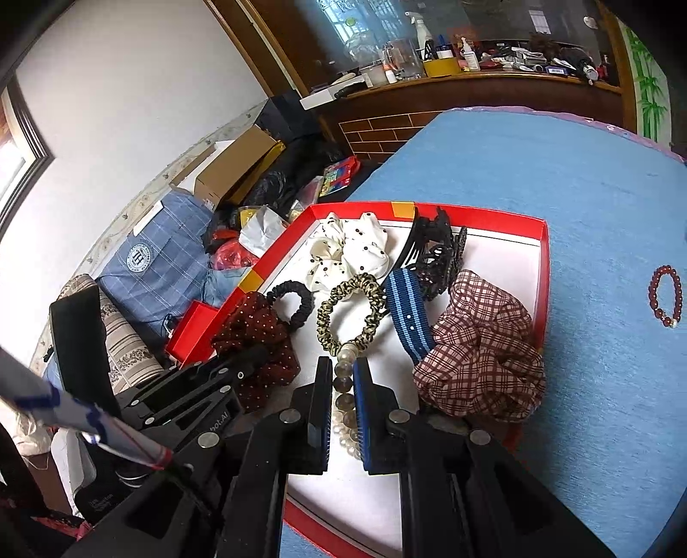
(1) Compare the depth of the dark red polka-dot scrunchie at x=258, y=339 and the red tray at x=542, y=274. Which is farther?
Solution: The dark red polka-dot scrunchie.
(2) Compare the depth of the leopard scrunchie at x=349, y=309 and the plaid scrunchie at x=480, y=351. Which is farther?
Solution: The leopard scrunchie.
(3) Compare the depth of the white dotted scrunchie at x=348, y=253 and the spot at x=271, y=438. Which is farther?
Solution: The white dotted scrunchie at x=348, y=253.
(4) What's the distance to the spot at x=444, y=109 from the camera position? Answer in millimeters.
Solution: About 595 mm.
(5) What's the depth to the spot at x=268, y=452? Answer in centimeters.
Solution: About 6.2 cm.
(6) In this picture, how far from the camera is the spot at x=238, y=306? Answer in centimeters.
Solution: About 22.5 cm.
